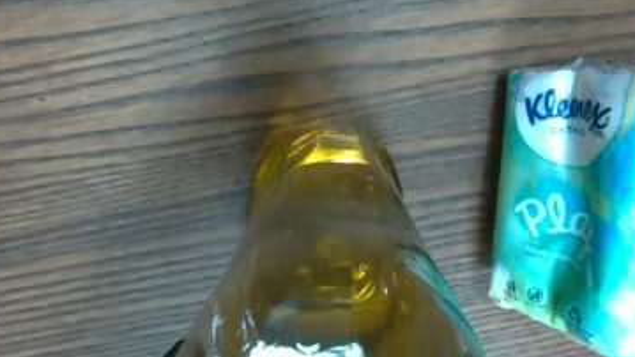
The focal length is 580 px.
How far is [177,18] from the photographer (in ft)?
0.552

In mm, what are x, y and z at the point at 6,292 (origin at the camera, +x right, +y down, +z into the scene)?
(-101, 37, 185)

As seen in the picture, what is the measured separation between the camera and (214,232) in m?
0.186

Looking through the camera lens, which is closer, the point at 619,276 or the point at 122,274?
the point at 619,276

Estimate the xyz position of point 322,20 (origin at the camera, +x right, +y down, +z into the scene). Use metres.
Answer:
(0.002, -0.047, 0.172)

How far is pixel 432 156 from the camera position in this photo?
0.607ft

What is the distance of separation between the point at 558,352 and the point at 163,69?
6.59 inches

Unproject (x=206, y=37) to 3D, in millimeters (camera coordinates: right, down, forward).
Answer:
(-33, -42, 170)

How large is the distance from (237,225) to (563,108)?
0.104 meters

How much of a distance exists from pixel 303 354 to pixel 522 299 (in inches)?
4.99

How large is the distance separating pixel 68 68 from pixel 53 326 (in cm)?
8.5

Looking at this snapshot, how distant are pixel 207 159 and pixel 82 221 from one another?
0.146 feet

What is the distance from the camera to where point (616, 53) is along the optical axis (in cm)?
18.1

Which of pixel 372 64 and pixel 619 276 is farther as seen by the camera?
pixel 372 64

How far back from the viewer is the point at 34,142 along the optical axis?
0.571 ft

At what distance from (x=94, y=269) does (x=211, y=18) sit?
8.8cm

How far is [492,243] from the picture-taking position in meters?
0.194

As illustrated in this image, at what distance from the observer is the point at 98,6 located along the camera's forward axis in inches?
6.52

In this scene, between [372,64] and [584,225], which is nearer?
[584,225]

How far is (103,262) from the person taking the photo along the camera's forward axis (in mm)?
186

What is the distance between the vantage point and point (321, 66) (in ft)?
0.574
